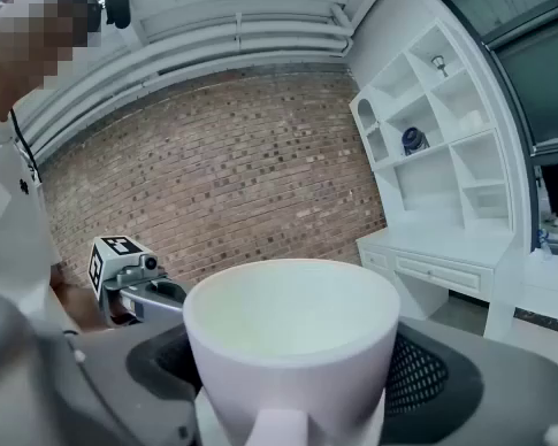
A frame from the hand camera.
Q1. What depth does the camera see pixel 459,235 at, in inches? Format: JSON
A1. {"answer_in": 25.8}

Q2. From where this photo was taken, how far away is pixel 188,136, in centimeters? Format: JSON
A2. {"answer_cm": 126.4}

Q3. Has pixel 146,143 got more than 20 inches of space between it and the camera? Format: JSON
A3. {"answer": true}

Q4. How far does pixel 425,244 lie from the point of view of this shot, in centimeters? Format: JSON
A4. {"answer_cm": 76.5}

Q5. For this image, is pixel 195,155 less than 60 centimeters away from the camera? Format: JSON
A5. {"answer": false}

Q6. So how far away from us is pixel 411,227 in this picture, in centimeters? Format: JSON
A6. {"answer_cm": 111.0}

